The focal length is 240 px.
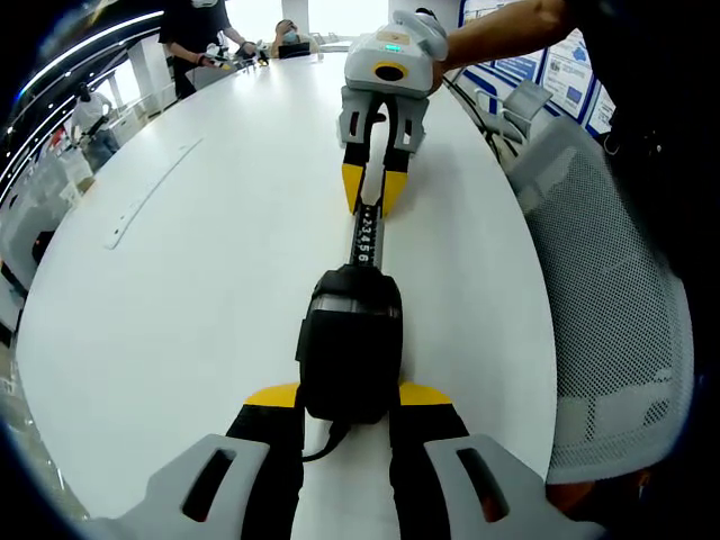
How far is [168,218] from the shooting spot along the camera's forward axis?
254 mm

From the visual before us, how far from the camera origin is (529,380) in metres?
0.165

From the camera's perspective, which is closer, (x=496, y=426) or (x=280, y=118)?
(x=496, y=426)

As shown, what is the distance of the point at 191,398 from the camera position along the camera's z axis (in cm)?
14.8

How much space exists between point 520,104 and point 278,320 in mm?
2382

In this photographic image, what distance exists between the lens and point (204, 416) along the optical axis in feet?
0.464

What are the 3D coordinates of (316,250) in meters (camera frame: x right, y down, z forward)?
(-0.037, -0.023, 0.228)

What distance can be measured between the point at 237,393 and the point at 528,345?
269mm

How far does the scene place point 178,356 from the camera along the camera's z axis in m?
0.165

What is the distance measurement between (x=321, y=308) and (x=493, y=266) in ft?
0.696

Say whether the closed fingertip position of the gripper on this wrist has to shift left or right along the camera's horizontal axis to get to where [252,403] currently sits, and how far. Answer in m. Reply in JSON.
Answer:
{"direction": "left", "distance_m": 0.047}

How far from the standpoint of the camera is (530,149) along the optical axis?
26.2 cm

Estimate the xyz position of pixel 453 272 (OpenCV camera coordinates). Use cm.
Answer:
(9.8, -0.1, 22.1)

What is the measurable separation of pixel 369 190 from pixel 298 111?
0.329 meters

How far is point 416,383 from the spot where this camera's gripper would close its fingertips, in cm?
7.6

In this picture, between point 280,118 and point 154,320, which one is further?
point 280,118

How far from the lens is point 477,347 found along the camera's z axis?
184 mm

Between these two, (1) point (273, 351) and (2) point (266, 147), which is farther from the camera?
(2) point (266, 147)

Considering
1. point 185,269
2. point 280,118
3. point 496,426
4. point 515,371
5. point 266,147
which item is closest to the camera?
point 496,426

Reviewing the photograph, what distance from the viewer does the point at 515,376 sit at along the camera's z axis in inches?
6.64

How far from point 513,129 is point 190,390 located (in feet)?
7.077

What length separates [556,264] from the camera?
9.42 inches

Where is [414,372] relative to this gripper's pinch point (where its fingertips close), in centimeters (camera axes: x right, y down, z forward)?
(4.4, 2.1, 5.8)

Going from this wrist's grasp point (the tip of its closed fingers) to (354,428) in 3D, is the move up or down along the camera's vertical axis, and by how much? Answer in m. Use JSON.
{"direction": "down", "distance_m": 0.052}

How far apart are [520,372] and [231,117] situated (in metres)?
0.726

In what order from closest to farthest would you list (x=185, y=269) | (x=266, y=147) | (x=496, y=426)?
(x=496, y=426) < (x=185, y=269) < (x=266, y=147)

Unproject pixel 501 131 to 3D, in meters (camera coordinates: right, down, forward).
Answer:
(1.070, -1.046, 1.262)
